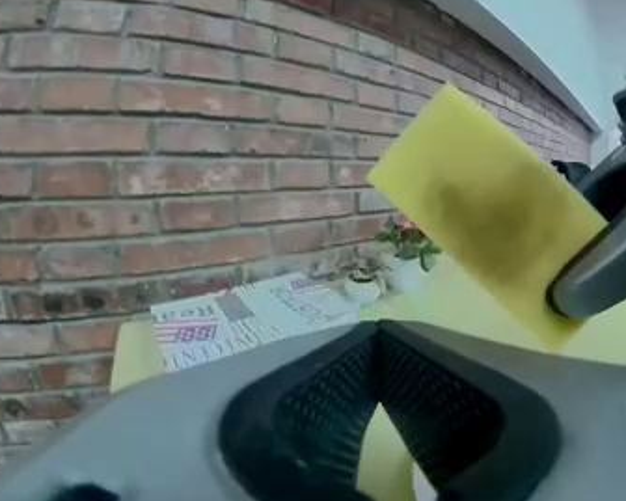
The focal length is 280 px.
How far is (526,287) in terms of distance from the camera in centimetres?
12.6

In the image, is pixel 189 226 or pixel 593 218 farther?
pixel 189 226

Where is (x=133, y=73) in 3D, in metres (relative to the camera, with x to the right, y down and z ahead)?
(-0.273, -0.238, 0.332)

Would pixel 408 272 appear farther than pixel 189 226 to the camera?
Yes

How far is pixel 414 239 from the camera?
47.0 cm

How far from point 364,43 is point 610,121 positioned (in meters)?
3.035

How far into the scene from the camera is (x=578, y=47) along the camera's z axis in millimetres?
920

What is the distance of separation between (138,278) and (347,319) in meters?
0.314

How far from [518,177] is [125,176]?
1.507ft

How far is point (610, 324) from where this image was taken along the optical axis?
29.3 centimetres

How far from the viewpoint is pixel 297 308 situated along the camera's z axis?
16.01 inches

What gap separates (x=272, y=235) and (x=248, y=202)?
74mm

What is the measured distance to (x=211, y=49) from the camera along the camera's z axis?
36.9 centimetres

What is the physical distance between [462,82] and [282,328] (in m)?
0.821

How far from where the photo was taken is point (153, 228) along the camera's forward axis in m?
0.409

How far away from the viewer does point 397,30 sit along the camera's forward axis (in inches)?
20.21

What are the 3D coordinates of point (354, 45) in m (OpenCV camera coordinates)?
(0.074, -0.421, 0.477)

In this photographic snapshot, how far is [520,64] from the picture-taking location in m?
0.750

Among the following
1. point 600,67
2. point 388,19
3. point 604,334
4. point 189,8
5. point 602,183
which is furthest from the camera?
point 600,67

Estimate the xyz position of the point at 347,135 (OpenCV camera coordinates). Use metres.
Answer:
(0.065, -0.229, 0.524)

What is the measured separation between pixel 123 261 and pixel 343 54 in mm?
535

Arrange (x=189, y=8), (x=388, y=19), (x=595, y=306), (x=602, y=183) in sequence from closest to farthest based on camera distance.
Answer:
(x=595, y=306), (x=602, y=183), (x=189, y=8), (x=388, y=19)
